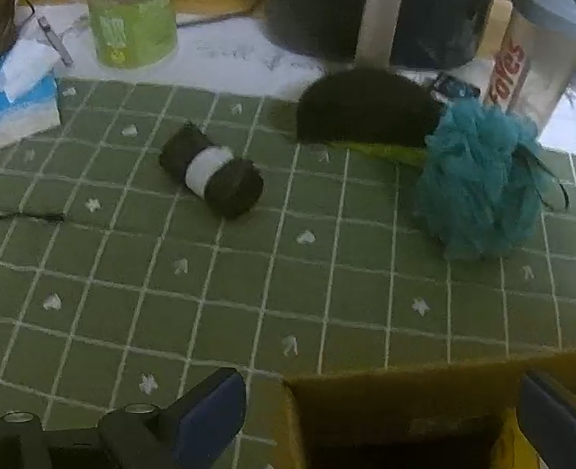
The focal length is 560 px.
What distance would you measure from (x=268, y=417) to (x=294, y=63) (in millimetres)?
382

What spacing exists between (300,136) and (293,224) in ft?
0.286

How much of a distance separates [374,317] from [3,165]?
1.217 ft

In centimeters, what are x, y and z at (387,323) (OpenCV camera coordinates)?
(7.2, 6.6, 40.0)

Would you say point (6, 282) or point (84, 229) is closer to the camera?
point (6, 282)

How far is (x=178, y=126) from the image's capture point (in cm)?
51.7

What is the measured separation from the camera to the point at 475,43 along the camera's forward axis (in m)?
0.566

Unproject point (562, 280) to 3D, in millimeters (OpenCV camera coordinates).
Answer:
(230, 39, 428)

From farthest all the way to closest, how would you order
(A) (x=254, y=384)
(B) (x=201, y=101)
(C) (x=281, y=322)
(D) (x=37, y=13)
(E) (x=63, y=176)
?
(D) (x=37, y=13) > (B) (x=201, y=101) > (E) (x=63, y=176) > (C) (x=281, y=322) > (A) (x=254, y=384)

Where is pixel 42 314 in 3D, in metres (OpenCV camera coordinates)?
(-0.190, 0.058, 0.394)

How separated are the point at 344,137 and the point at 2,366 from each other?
0.340 meters

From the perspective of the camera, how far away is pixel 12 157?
0.488m

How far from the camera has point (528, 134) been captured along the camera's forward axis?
38.7cm

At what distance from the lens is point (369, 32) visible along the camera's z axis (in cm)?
47.8

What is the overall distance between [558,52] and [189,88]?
14.06 inches

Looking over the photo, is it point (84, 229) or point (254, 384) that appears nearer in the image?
point (254, 384)

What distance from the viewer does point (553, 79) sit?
1.484ft

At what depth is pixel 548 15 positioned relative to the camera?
15.65 inches

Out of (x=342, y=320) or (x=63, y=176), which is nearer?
(x=342, y=320)

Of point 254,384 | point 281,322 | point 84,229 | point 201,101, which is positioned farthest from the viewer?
point 201,101

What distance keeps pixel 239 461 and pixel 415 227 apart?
238 mm

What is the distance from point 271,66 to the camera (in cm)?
57.8

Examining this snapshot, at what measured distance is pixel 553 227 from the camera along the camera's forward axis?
0.463m
